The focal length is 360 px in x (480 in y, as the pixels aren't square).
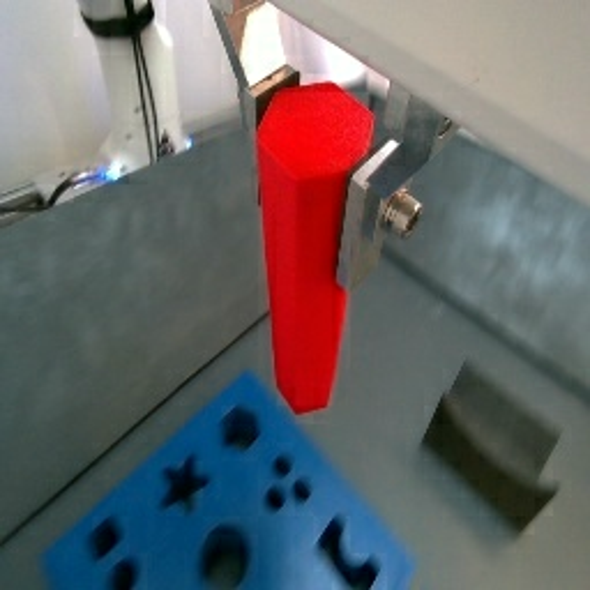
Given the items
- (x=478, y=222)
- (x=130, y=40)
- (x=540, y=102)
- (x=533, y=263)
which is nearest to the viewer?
(x=540, y=102)

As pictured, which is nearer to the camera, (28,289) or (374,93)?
(28,289)

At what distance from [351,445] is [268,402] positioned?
0.114 m

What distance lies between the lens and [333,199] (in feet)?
0.396

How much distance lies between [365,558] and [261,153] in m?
0.294

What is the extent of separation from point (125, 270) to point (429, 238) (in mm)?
488

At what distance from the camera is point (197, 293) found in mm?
480

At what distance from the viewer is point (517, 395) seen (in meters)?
0.499

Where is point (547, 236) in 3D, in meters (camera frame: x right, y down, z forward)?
(0.400, -0.071, 0.551)

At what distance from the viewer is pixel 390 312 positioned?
0.577m

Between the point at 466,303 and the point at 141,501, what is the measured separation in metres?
0.517

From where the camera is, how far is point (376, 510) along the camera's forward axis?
39.2cm

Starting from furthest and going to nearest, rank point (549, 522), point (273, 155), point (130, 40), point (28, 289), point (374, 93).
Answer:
point (374, 93) → point (130, 40) → point (549, 522) → point (28, 289) → point (273, 155)

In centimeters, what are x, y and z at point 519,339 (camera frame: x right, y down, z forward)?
(35.4, 4.9, 54.7)

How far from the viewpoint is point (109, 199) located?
0.422 m

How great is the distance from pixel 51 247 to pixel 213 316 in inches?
7.71

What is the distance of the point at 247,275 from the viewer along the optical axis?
52.8cm

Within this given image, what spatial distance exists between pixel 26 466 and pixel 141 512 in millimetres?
133

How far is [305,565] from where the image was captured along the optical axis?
309 mm

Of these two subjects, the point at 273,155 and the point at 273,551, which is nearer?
the point at 273,155

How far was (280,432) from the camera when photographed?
0.381 m

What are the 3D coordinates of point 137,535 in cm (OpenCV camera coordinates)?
(-13.2, 15.6, 31.2)

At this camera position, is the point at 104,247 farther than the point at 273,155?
Yes
